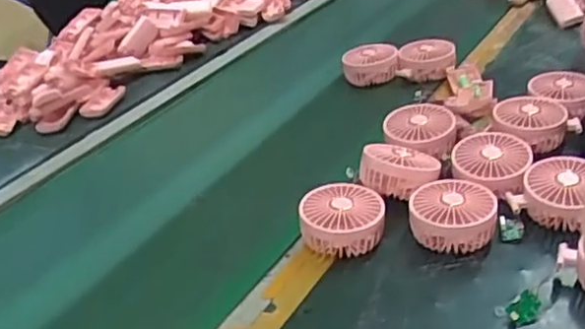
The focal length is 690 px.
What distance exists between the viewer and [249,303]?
66.6 cm

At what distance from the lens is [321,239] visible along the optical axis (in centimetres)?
68.7

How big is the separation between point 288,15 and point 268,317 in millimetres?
899

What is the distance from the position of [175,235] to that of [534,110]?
45.3cm

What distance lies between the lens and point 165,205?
1.06m

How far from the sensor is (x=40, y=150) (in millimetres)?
1028

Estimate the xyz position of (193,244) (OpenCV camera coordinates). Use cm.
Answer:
(-11.6, 9.4, 82.0)

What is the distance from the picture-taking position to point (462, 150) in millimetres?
776

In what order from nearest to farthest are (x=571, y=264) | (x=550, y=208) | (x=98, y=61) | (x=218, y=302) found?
(x=571, y=264)
(x=550, y=208)
(x=218, y=302)
(x=98, y=61)

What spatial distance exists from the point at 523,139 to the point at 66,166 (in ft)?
2.04

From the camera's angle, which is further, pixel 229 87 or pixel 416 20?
pixel 416 20

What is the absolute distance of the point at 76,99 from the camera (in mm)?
1116

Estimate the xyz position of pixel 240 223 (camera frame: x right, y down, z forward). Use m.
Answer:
(-0.064, 0.073, 0.868)

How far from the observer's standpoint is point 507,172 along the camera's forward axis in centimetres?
75.2

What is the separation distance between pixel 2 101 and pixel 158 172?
30.8 centimetres

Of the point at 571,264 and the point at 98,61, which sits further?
the point at 98,61

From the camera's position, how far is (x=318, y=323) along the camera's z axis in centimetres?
64.2

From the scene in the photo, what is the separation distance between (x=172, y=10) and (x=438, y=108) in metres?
0.68

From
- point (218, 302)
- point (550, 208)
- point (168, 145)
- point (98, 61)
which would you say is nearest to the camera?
point (550, 208)

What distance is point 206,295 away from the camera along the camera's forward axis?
0.79 metres

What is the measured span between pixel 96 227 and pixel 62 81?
31.8 centimetres

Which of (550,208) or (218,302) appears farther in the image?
(218,302)

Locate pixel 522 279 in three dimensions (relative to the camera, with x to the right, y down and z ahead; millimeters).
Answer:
(221, 110, 657)
